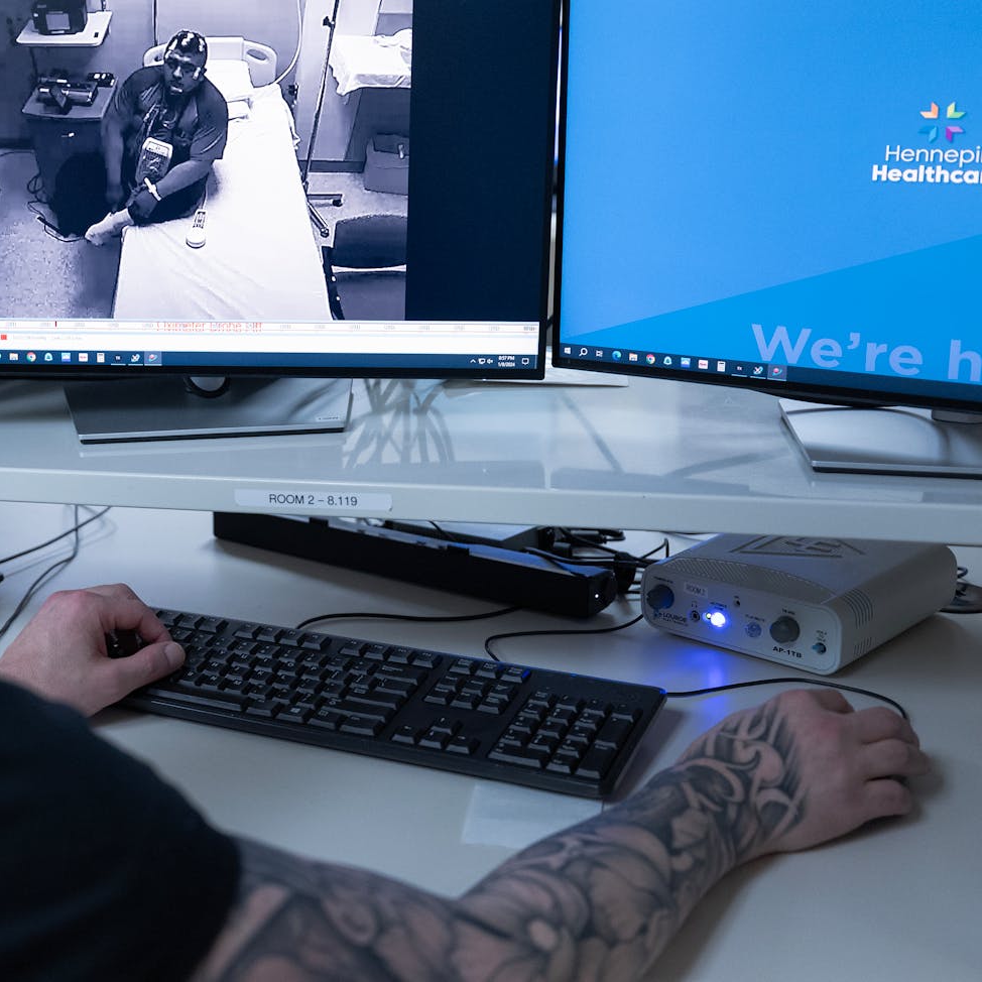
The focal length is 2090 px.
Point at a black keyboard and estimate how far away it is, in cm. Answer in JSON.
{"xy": [405, 705], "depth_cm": 151.7}
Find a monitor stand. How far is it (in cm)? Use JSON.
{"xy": [206, 406], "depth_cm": 172.6}
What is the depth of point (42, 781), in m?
1.053
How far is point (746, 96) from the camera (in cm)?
152.5
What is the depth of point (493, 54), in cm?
160.8
